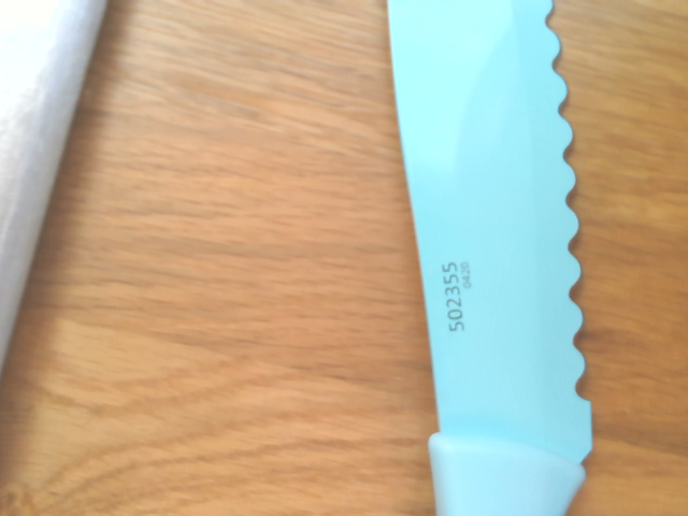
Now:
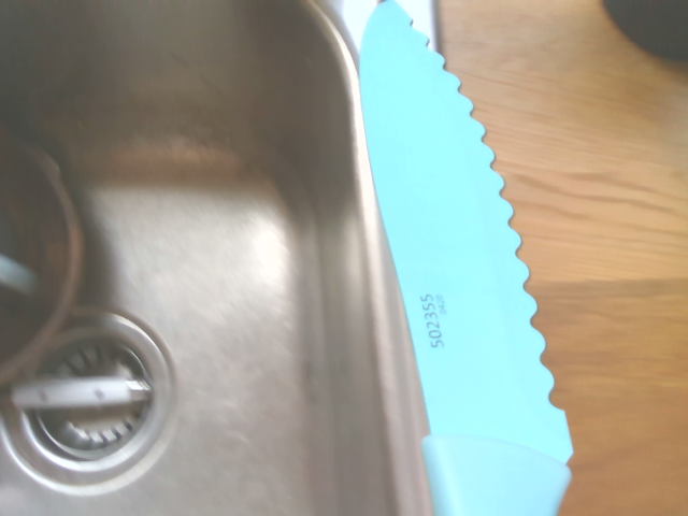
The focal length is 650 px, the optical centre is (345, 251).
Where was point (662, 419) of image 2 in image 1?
[355, 193]
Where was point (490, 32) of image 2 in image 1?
out of view
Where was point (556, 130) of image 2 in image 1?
out of view
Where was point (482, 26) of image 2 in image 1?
out of view
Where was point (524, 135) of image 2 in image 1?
out of view
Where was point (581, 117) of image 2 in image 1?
out of view
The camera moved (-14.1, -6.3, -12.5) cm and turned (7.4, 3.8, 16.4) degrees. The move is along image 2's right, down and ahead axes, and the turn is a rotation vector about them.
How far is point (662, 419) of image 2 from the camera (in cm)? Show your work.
Match in image 1: (355, 193)
Lens distortion: small
Corrected for the turn = (355, 193) rotated by (-7.4, -3.8, -16.4) degrees = (308, 282)
Shift in x = 308 - 662 = -354 px
Pixels from centre = 308 - 345 = -37 px
Depth = (focal length * move right - pixels from centre * move ahead) / shift = (650 * (-14.1) - (-37) * (-12.5)) / (-354) = (-9165 - 462.5) / (-354) = -9627.5 / (-354) = 27.2 cm
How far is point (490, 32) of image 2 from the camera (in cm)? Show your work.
Match in image 1: out of view, so can't triangulate
Depth by eye ~ 29.8 cm
